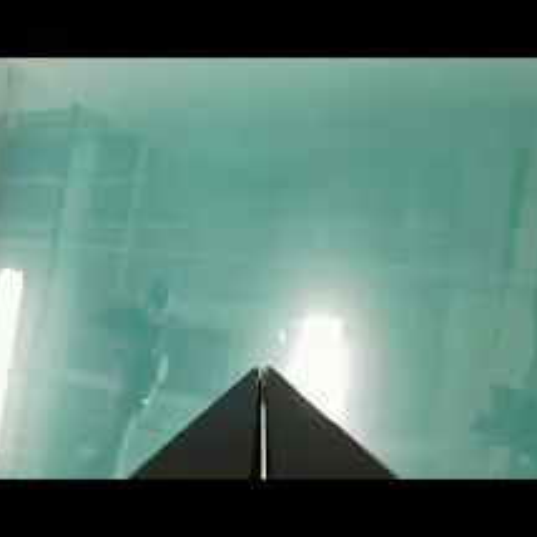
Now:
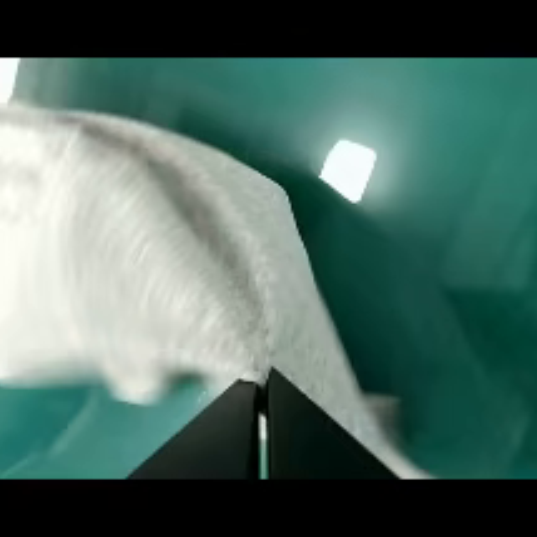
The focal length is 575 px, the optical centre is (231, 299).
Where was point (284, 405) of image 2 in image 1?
on the gripper
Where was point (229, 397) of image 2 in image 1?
on the gripper
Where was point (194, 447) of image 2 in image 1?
on the gripper
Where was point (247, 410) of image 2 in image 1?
on the gripper
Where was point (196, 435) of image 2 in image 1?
on the gripper
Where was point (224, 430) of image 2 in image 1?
on the gripper
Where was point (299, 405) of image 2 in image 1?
on the gripper
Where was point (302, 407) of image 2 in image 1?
on the gripper
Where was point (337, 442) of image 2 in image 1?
on the gripper
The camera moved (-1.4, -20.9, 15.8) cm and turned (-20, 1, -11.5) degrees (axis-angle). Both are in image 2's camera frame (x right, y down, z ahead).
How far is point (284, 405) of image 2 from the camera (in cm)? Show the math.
Match in image 1: it moves with the camera, so can't triangulate
Estimated depth ≈ 13.8 cm
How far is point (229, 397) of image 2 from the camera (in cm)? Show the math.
Match in image 1: it moves with the camera, so can't triangulate
Estimated depth ≈ 14.3 cm
